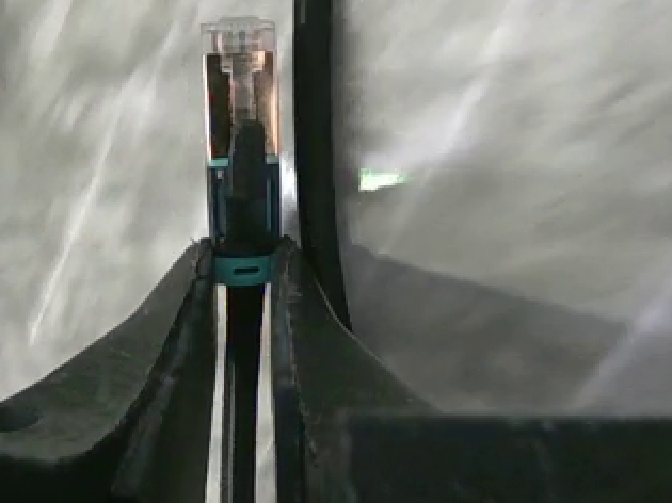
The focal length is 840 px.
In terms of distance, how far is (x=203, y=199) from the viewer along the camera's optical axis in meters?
0.164

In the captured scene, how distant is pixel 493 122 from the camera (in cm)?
13.0

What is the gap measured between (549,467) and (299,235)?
11.8 centimetres

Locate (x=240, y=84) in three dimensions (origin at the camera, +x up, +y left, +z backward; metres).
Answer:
(0.027, 0.015, -0.131)

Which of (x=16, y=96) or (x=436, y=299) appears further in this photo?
(x=16, y=96)

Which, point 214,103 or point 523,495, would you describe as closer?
point 523,495

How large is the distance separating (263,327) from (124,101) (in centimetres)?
8.3

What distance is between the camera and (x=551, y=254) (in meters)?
0.132

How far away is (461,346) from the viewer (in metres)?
0.143

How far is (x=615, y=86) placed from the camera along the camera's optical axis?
0.120 m

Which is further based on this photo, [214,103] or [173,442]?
[214,103]

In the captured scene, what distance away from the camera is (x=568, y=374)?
0.135 meters

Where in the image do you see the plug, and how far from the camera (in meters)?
(237, 92), 0.131 meters

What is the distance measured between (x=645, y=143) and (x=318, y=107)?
5.2 centimetres

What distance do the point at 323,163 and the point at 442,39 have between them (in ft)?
0.097

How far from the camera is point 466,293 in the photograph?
14.1cm

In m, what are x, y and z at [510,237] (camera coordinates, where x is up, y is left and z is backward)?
(0.002, -0.027, -0.134)

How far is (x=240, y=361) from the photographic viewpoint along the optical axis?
0.406ft
